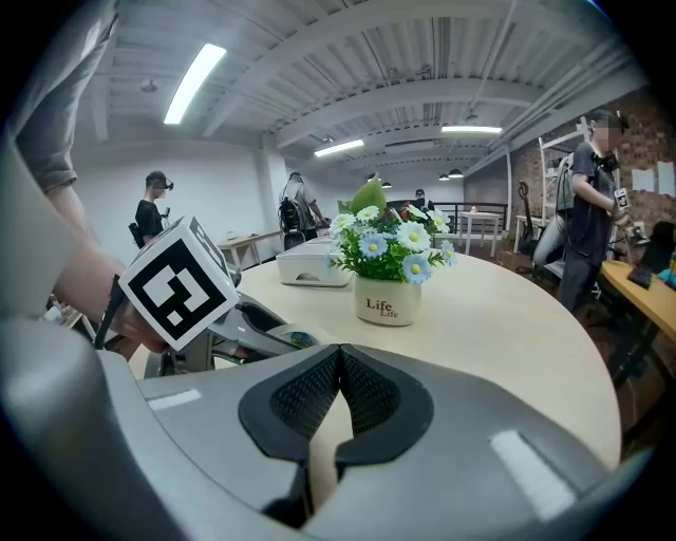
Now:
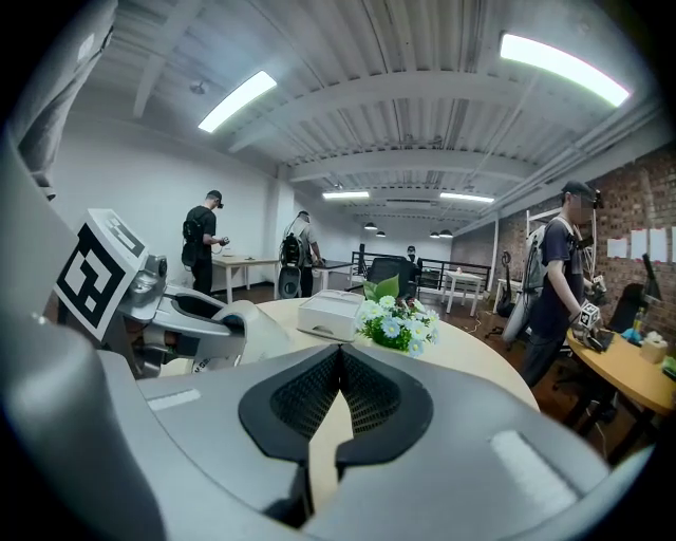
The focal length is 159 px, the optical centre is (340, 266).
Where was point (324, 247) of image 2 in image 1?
[326, 207]
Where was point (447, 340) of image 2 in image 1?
[469, 273]
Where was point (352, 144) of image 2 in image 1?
[332, 91]
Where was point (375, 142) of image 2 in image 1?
[356, 83]
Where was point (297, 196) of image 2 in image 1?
[288, 161]
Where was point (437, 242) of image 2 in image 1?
[448, 184]
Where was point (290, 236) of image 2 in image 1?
[286, 200]
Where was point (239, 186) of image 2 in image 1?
[225, 168]
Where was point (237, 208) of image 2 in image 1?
[229, 190]
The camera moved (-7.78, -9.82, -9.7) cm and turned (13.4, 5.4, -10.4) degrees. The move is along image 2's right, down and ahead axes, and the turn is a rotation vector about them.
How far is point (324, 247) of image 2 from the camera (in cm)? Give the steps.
In image 1: (326, 207)
Lens distortion: small
With the camera's turn undone = (326, 207) rotated by (-13.4, -5.4, 10.4) degrees = (319, 243)
Parallax in x = 319 - 324 = -5 px, too small to triangulate
Estimated depth ≈ 544.5 cm
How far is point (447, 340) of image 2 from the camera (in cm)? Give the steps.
In image 1: (469, 273)
Lens distortion: too large to triangulate
Estimated depth ≈ 47.6 cm
